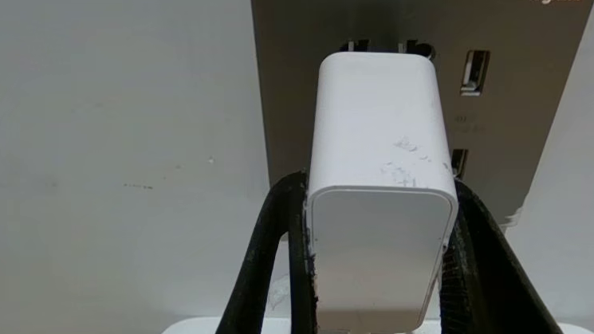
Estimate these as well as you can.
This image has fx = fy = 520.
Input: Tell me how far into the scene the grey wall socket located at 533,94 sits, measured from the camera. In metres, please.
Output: approximately 0.143 m
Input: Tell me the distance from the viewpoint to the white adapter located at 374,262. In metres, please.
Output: approximately 0.114 m
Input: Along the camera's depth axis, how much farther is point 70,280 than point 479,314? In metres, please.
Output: approximately 0.136 m
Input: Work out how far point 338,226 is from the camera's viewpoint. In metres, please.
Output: approximately 0.108 m
